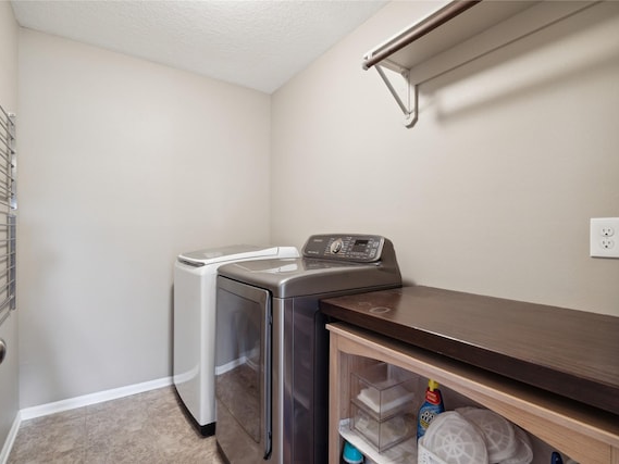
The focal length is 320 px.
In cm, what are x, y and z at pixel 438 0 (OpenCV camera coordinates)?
(57, -103, 142)

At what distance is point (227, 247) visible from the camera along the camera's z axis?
2.29 metres

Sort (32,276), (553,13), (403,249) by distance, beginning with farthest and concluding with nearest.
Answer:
(32,276)
(403,249)
(553,13)

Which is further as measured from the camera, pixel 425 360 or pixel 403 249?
pixel 403 249

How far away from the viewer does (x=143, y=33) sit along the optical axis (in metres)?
1.94

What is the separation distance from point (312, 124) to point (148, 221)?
1.36 metres

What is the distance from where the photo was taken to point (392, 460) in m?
1.01

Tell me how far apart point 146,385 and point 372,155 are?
2204 millimetres

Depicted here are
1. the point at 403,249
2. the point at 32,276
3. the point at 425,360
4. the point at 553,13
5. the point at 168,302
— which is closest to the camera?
the point at 425,360

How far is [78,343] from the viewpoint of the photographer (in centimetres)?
207

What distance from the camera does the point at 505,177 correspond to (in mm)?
1219

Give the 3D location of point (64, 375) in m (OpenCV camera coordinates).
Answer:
(-1.57, 0.92, 2.03)

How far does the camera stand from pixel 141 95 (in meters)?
2.25

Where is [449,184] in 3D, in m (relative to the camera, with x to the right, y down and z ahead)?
(0.61, -0.21, 1.41)

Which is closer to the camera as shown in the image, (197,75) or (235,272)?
(235,272)

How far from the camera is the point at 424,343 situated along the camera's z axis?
826mm

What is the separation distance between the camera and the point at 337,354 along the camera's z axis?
111 cm

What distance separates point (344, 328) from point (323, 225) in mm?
1133

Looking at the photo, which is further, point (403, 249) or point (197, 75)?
point (197, 75)

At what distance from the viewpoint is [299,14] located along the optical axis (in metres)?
1.79

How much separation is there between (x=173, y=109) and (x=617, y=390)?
265 centimetres

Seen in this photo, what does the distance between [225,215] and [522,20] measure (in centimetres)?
214

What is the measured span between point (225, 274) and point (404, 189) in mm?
971
